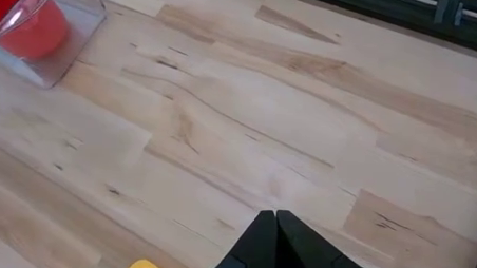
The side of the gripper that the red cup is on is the left.
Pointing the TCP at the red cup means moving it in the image up.
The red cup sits 15 inches from the camera.
